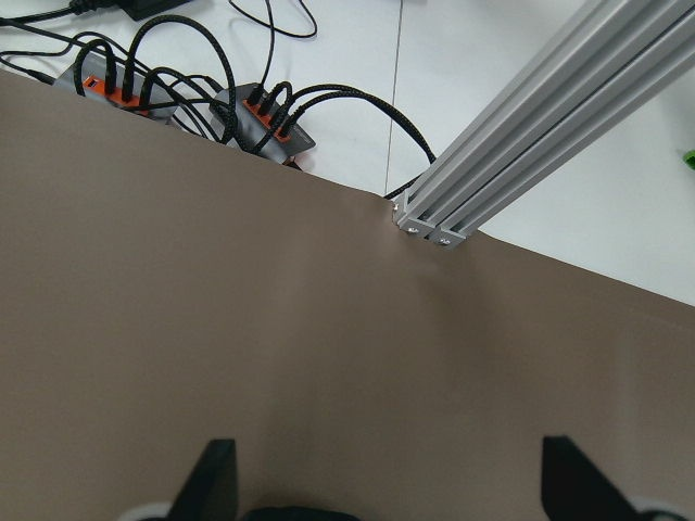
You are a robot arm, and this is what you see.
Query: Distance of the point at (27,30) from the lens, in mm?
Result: It's about 459 millimeters away.
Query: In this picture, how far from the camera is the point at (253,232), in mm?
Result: Looks like 397 millimeters.
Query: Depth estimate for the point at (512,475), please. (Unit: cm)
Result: It's about 40 centimeters away.
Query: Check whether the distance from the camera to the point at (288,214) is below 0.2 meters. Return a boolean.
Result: false
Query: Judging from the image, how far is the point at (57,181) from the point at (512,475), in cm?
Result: Best guess: 40 centimeters.
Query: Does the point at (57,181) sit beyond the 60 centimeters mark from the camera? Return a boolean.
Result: false
